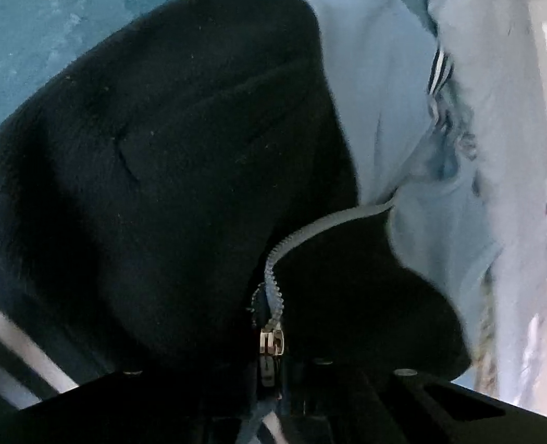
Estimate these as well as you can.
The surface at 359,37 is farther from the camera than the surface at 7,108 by 15.3 centimetres.
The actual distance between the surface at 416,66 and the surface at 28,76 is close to 35.2 centimetres.
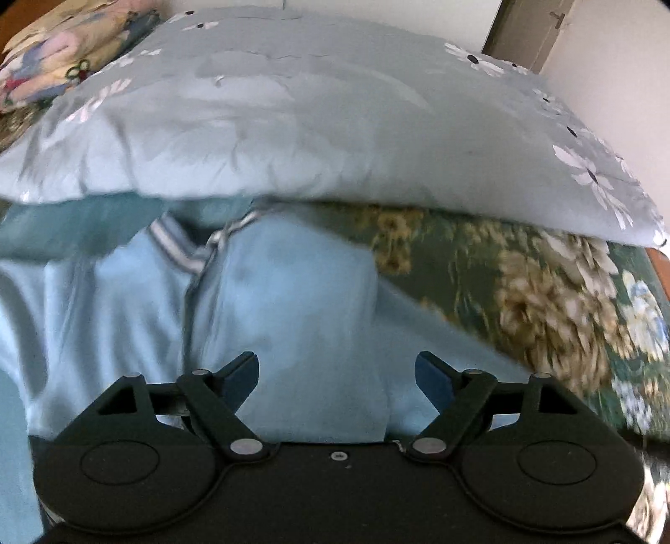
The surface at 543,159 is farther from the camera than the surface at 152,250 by 15.3 centimetres.
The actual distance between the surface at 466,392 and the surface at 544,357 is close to 28.0 centimetres.
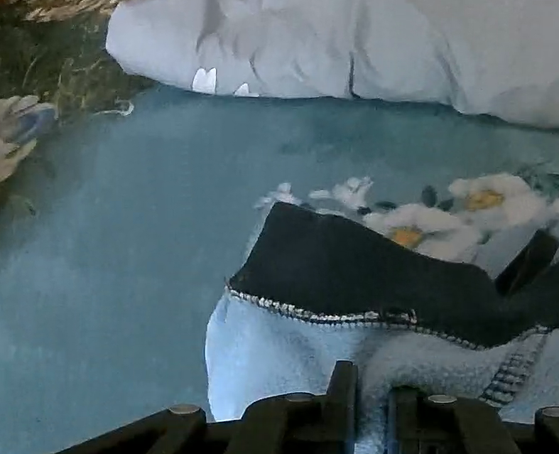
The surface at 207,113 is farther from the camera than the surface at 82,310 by 15.6 centimetres.
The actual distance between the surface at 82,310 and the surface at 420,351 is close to 27.6 centimetres.
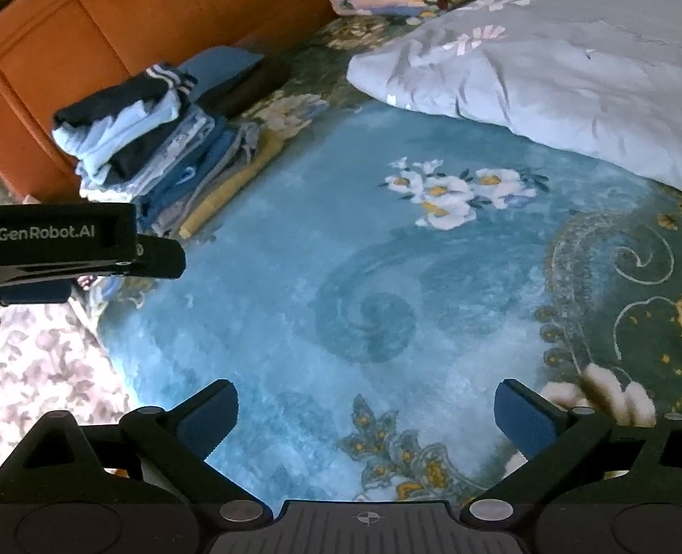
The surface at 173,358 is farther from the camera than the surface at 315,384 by 10.2 centimetres.
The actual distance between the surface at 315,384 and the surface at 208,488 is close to 39.6 centimetres.
